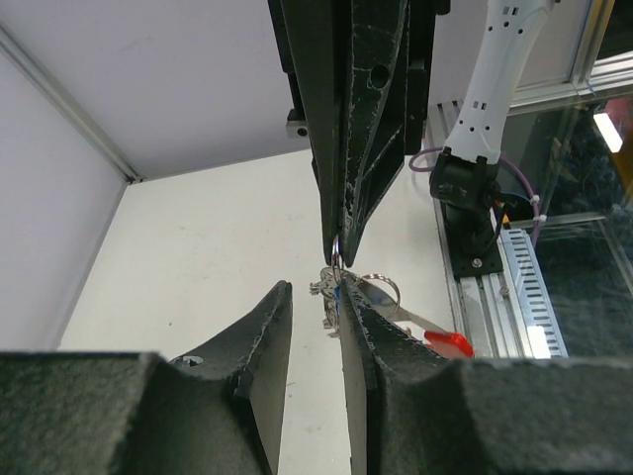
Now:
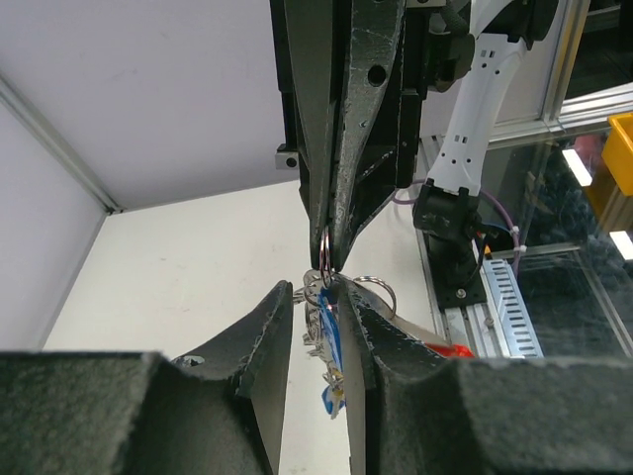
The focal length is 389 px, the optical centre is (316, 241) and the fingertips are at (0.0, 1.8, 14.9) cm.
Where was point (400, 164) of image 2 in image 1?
[408, 137]
